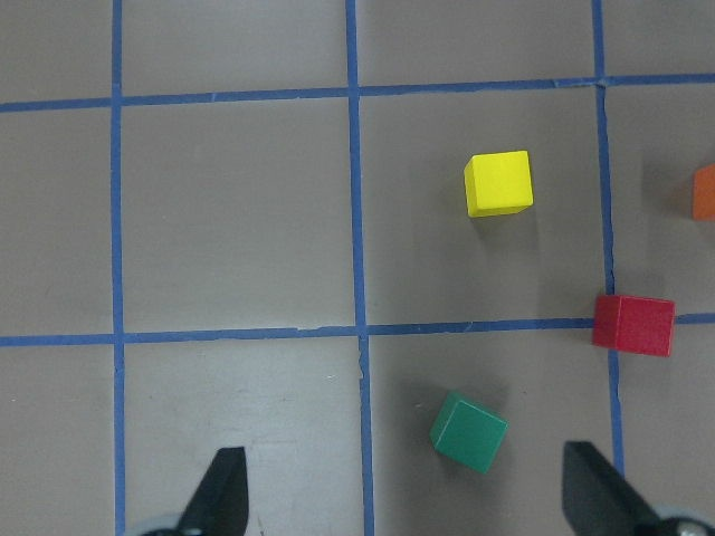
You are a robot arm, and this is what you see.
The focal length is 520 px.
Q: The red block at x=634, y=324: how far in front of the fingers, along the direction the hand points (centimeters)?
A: 28.7 centimetres
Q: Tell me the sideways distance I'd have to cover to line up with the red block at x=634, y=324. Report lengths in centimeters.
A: Right 22.5 centimetres
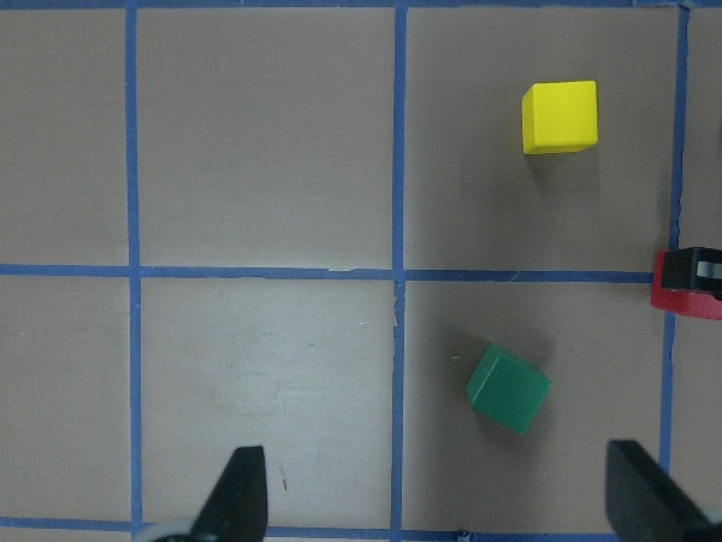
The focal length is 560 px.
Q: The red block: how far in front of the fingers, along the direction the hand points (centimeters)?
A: 27.6 centimetres
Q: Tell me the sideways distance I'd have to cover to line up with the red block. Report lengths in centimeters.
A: Right 22.4 centimetres
